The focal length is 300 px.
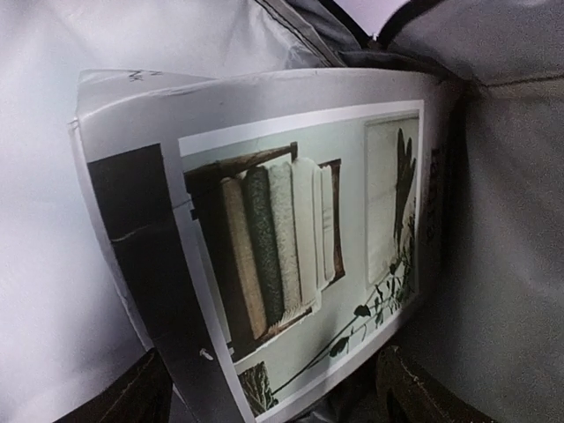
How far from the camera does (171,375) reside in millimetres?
91

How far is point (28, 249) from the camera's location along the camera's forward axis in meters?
0.120

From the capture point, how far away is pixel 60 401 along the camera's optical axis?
12.2 centimetres

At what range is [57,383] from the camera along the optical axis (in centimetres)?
12.3

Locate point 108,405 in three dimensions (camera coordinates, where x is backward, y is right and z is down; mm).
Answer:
(-56, -41, 48)

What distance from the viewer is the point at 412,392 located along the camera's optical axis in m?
0.068

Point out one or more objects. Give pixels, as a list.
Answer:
- white book (291, 239)

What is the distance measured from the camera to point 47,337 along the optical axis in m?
0.123

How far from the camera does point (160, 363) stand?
0.086 metres

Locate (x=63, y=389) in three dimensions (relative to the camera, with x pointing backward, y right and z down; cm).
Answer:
(-12.5, -12.3, 10.4)

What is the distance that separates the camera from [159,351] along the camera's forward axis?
0.087 meters
